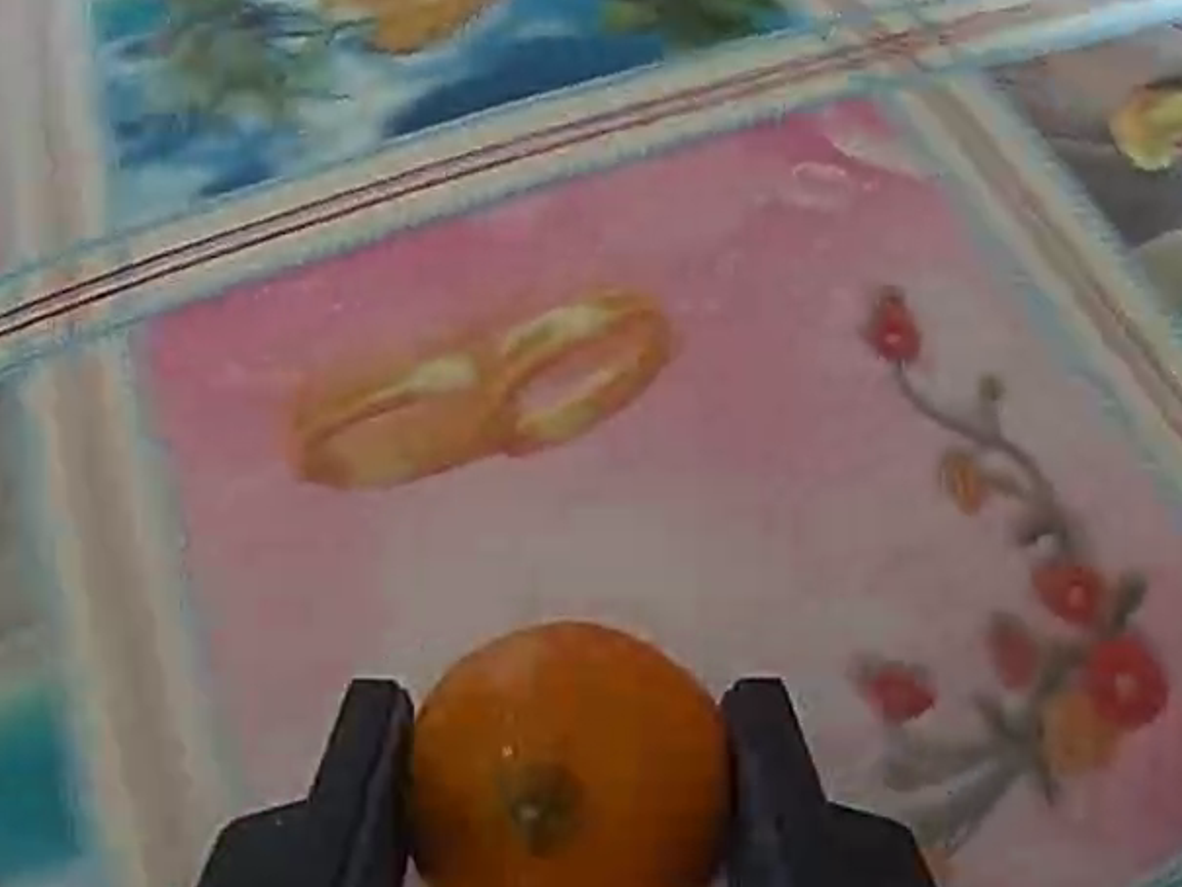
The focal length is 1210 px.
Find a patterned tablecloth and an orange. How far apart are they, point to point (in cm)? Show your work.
Patterned tablecloth: at (374, 221), depth ≈ 18.2 cm
Orange: at (565, 792), depth ≈ 9.7 cm
Gap in the image plane ≈ 6.8 cm
Depth gap = 18.2 − 9.7 = 8.5 cm
Total distance = √(gap in the image plane² + depth gap²) = √(6.8² + 8.5²) = 10.9 cm
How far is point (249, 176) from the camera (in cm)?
19.0
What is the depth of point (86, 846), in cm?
12.9
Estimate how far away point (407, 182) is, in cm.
18.7
